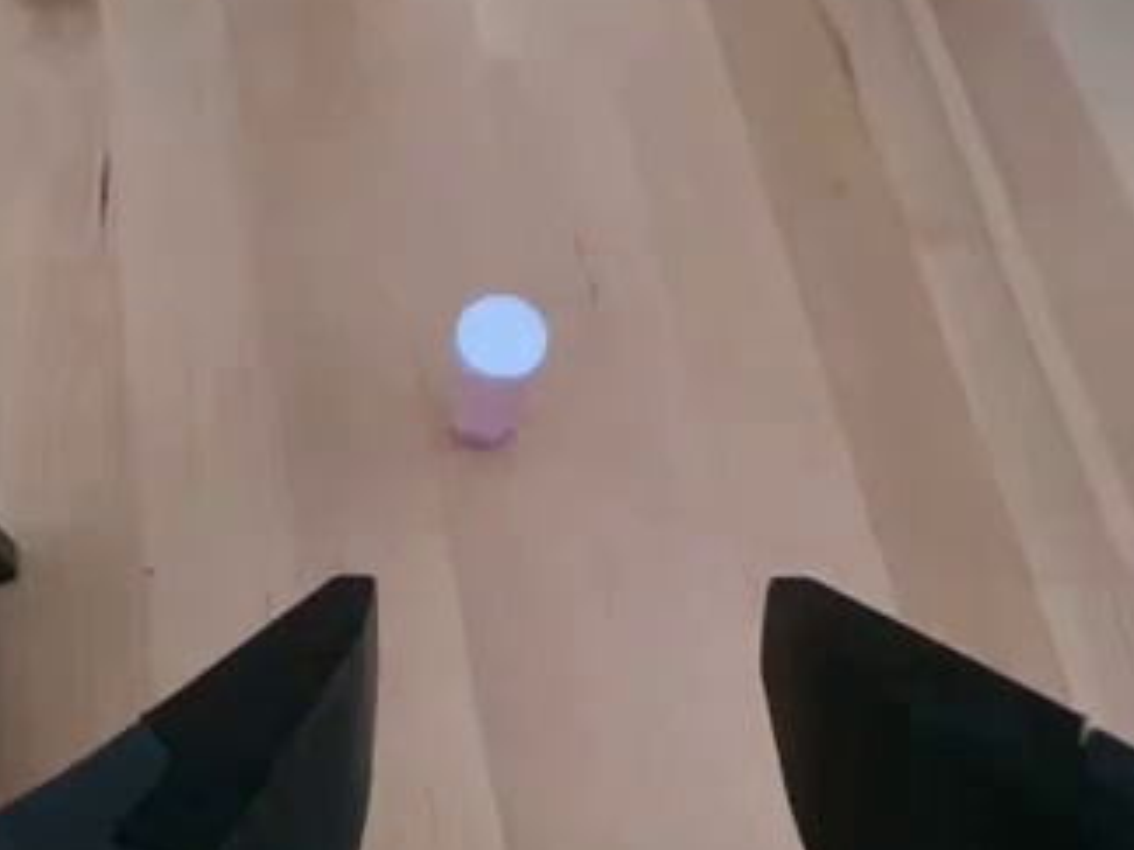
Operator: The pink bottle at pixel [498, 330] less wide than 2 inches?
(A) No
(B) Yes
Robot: B
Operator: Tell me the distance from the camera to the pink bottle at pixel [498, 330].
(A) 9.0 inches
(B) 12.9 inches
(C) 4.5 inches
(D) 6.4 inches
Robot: B
